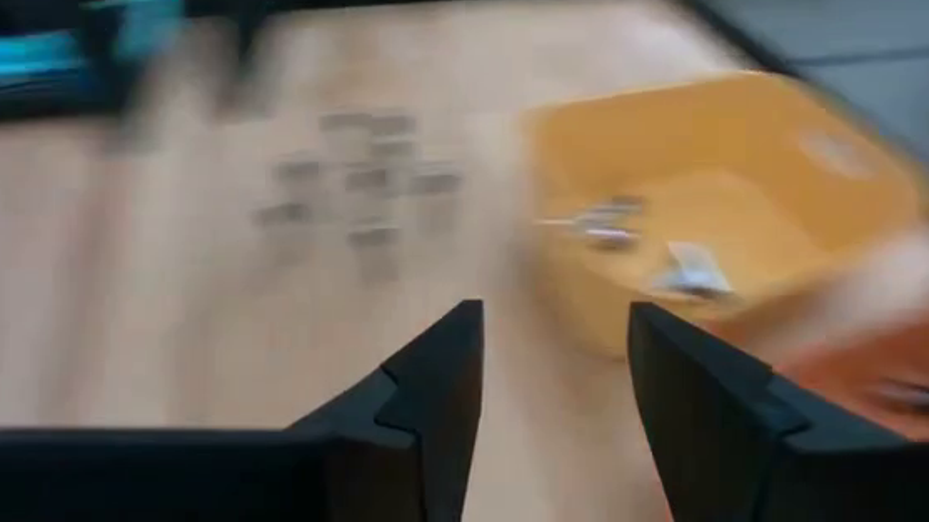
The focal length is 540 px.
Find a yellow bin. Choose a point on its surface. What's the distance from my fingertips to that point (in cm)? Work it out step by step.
Where the fingertips would meet: pixel (560, 316), depth ≈ 10.9 cm
Yellow bin: pixel (763, 182), depth ≈ 37.6 cm
Forward = object depth − fingertip depth = 37.6 − 10.9 = 26.7 cm
Right of the fingertips ≈ 16.8 cm
Down from the fingertips ≈ -4.8 cm
Straight-line distance = √(forward² + right² + down²) = √(26.7² + 16.8² + (-4.8)²) = 31.9 cm
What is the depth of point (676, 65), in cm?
51.2
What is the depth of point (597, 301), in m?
0.256
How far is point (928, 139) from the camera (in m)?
1.971
